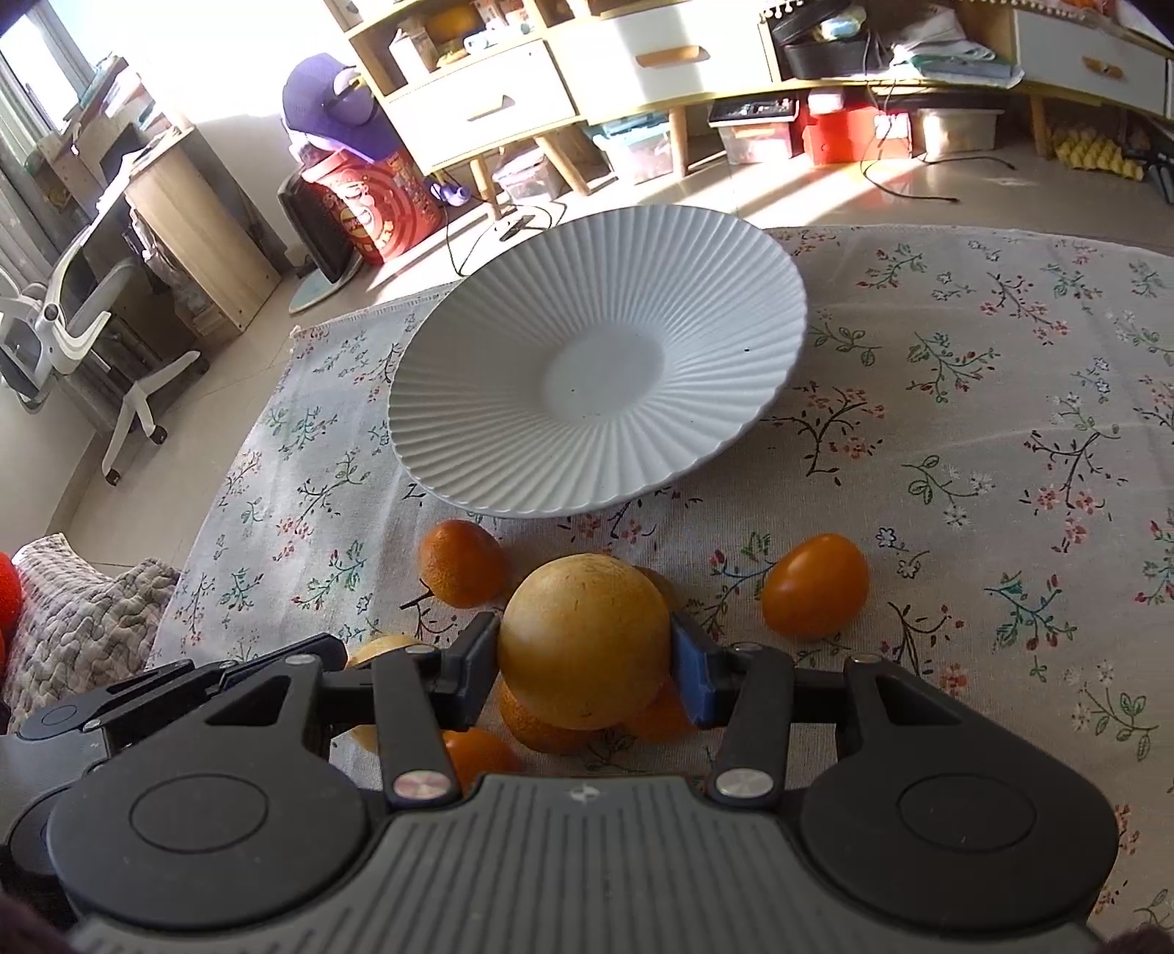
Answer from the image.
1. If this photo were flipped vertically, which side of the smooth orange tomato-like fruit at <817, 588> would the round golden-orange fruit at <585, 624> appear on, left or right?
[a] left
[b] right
a
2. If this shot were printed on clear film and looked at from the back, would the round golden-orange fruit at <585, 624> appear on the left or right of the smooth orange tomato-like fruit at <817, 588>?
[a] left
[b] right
b
